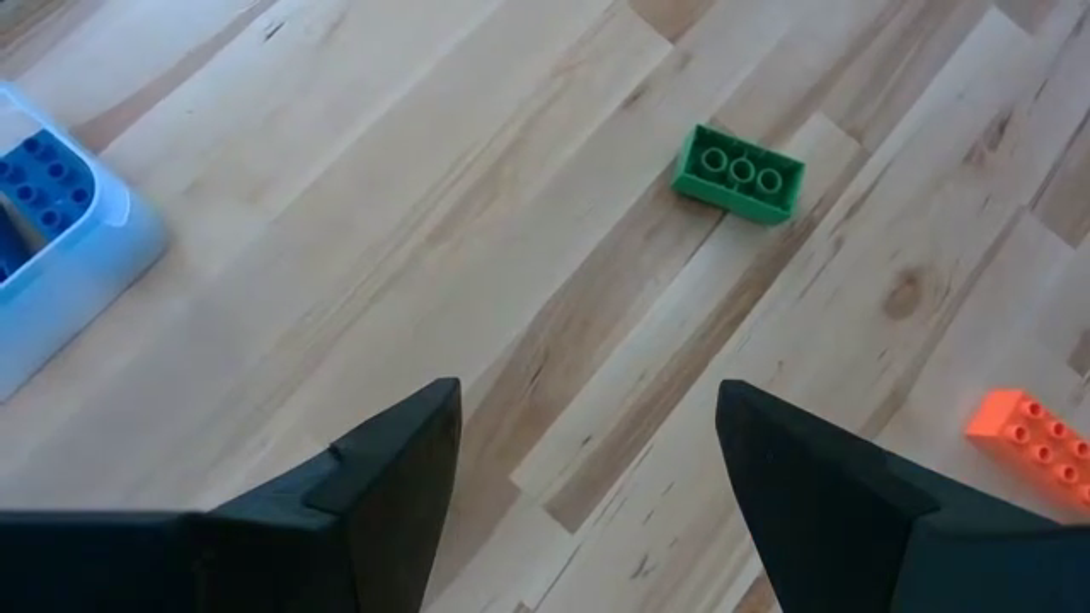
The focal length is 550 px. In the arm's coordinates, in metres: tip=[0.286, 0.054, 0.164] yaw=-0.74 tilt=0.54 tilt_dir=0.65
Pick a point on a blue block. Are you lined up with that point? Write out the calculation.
Blue block: at (46, 179)
Going straight down, the gripper lands at: (533, 411)
Offset right in the picture ~ -0.230 m
Offset up in the picture ~ 0.107 m
Picture right, in the arm's axes = (cos(yaw), sin(yaw)) = (cos(-0.74), sin(-0.74)) = (0.738, -0.674)
Picture up, in the arm's axes = (-sin(yaw), cos(yaw)) = (0.674, 0.738)
Move = offset right * picture right + offset up * picture up = -0.230 * (0.738, -0.674) + 0.107 * (0.674, 0.738) = (-0.098, 0.234) m
Target = tip + move = (0.286, 0.054) + (-0.098, 0.234) = (0.188, 0.288) m
Length of the move = sqrt((-0.098)**2 + 0.234**2) = 0.254 m
Lined up (within 0.02 m)? 0.254 >= 0.02, so no
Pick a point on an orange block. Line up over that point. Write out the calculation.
Orange block: at (1015, 431)
Going straight down, the gripper lands at: (533, 411)
Offset right in the picture ~ 0.259 m
Offset up in the picture ~ -0.012 m
Picture right, in the arm's axes = (cos(yaw), sin(yaw)) = (cos(-0.74), sin(-0.74)) = (0.738, -0.674)
Picture up, in the arm's axes = (-sin(yaw), cos(yaw)) = (0.674, 0.738)
Move = offset right * picture right + offset up * picture up = 0.259 * (0.738, -0.674) + (-0.012) * (0.674, 0.738) = (0.183, -0.183) m
Target = tip + move = (0.286, 0.054) + (0.183, -0.183) = (0.469, -0.129) m
Length of the move = sqrt(0.183**2 + (-0.183)**2) = 0.259 m
Lined up before the move (within 0.02 m)? 0.259 >= 0.02, so no
